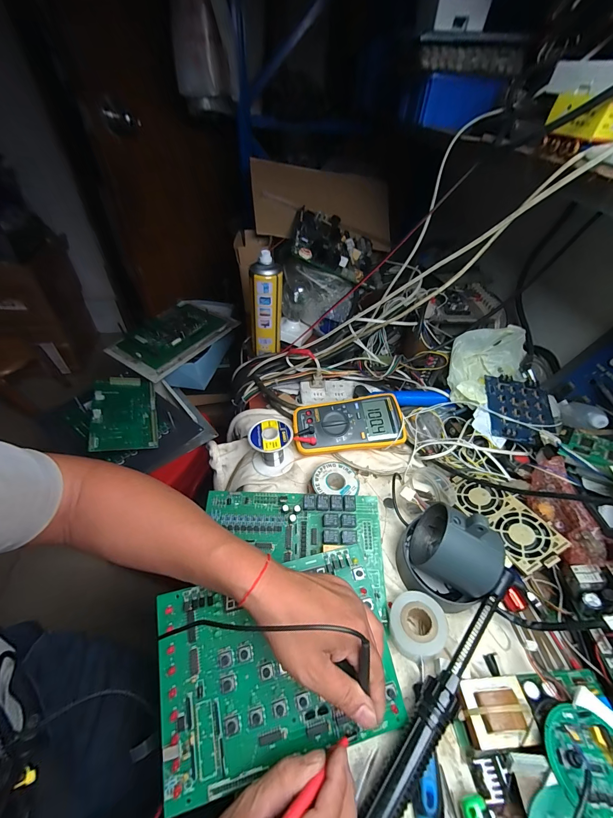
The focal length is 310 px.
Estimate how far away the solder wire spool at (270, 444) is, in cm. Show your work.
Opposite edges: (270, 418), (270, 477)
Actual size ≈ 9.2 cm
Size in the image = 477 - 418 = 59 px
Distance from the camera = focal length × actual size / size in the image = 310 × 9.2 / 59 = 48.3 cm
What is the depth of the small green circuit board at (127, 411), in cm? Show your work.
Opposite edges: (122, 377), (122, 452)
Actual size ≈ 15.9 cm
Size in the image = 452 - 377 = 75 px
Distance from the camera = focal length × actual size / size in the image = 310 × 15.9 / 75 = 65.7 cm
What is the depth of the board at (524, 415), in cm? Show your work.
Opposite edges: (486, 409), (551, 409)
Actual size ≈ 10.8 cm
Size in the image = 551 - 486 = 65 px
Distance from the camera = focal length × actual size / size in the image = 310 × 10.8 / 65 = 51.5 cm
